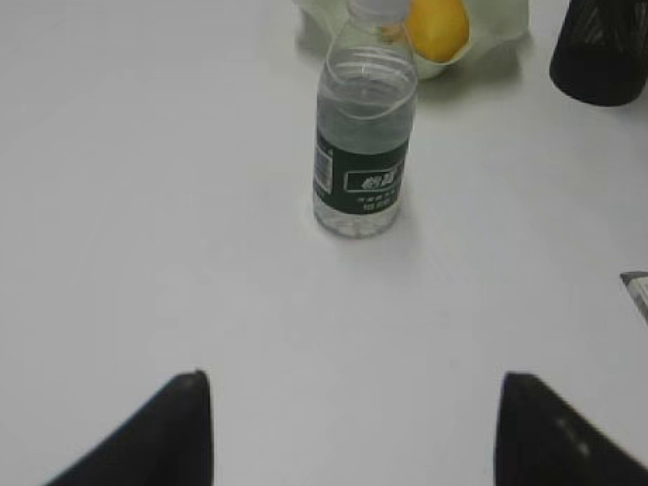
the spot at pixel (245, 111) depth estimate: 54 centimetres.
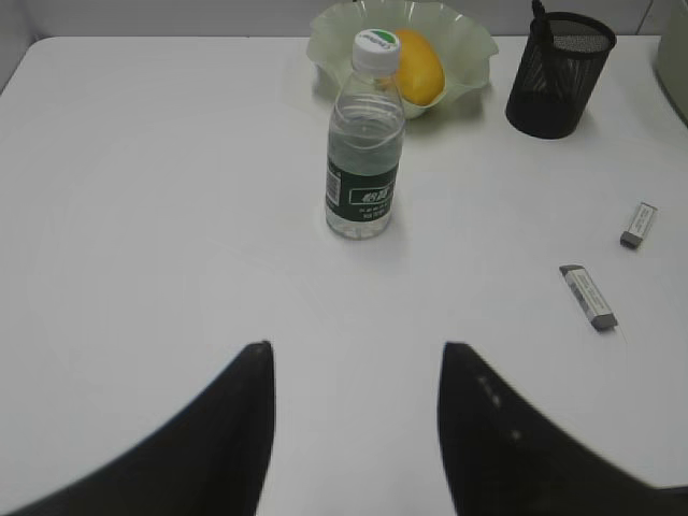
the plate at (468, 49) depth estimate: 61 centimetres.
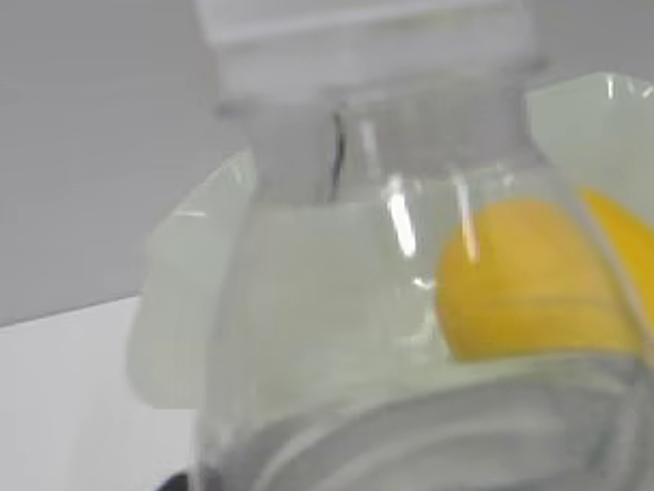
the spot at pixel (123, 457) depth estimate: 30 centimetres.
